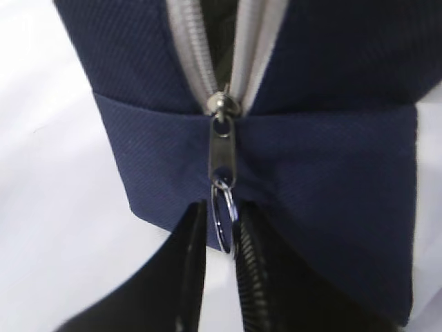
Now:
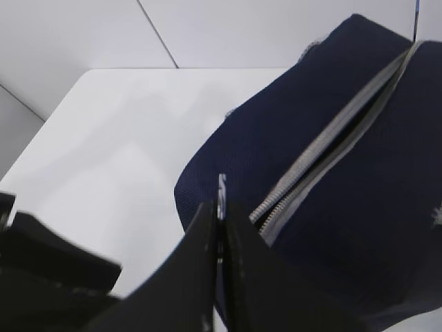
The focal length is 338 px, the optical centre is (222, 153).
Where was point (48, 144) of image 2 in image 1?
out of view
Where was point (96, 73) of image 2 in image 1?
out of view
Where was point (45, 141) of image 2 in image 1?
out of view
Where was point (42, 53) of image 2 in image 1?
out of view
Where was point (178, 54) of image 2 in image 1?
out of view
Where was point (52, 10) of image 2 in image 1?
out of view
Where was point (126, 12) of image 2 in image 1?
out of view
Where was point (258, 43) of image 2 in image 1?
out of view
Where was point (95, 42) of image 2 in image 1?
out of view
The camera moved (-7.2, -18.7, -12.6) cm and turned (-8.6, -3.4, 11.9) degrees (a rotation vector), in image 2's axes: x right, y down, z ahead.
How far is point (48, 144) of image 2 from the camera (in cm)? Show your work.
Same point in image 1: out of view, so can't triangulate
Estimated depth ≈ 66.3 cm
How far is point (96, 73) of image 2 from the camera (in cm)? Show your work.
Same point in image 1: out of view, so can't triangulate
Estimated depth ≈ 74.9 cm
